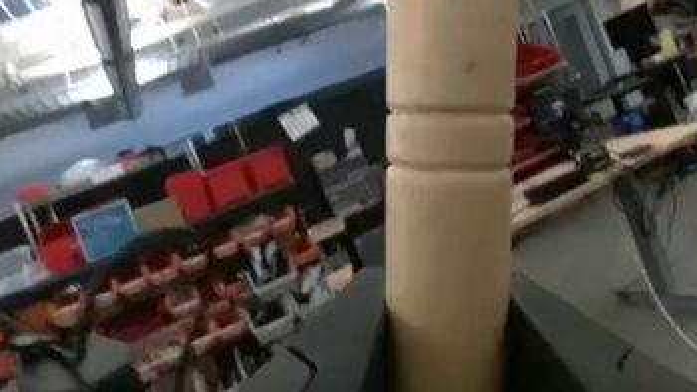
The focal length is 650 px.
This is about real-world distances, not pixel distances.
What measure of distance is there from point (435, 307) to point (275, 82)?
194.29 inches

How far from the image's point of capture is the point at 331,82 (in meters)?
4.98

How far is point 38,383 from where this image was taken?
0.37 m

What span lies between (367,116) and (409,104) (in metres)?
5.00

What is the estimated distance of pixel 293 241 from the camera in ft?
7.46

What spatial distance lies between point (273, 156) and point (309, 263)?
0.40m

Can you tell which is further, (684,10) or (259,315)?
(684,10)

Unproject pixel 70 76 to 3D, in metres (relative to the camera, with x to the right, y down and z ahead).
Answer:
(-1.879, -0.810, 4.386)

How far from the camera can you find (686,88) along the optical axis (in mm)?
5057

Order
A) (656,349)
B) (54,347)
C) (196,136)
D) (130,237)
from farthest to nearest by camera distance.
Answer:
(196,136)
(656,349)
(130,237)
(54,347)

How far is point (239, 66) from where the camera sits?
4863 mm

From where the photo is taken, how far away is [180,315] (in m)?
2.16

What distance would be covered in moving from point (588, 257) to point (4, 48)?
3.92m

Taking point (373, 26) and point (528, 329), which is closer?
point (528, 329)

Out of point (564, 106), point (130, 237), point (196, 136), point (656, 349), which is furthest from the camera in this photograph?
point (196, 136)

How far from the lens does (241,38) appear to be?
4645mm

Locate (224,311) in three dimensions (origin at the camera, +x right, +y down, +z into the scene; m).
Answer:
(-0.418, 0.389, 2.190)

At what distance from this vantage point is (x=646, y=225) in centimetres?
279.1

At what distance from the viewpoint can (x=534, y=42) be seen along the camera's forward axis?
4.98 metres

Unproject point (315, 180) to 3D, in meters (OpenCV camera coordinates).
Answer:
(-0.248, -0.123, 4.939)

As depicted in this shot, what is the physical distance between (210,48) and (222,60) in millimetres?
261

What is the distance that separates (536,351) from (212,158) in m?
4.79
